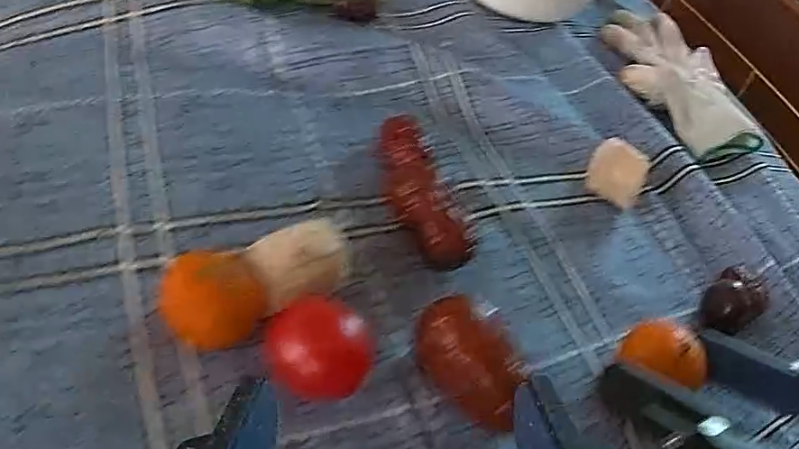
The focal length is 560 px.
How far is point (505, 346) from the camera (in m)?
0.17
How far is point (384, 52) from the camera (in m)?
0.27
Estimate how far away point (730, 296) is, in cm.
22.1
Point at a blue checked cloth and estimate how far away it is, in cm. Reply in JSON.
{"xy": [20, 130], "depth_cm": 19.6}
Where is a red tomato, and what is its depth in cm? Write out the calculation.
Pixel: (316, 342)
Opposite edges: (270, 320), (365, 377)
Apparent size = sqrt((365 - 270)^2 + (377 - 320)^2) = 111 px
Actual size: about 3.2 cm
Depth = focal length * actual size / apparent size = 560 * 3.2 / 111 = 16.1 cm
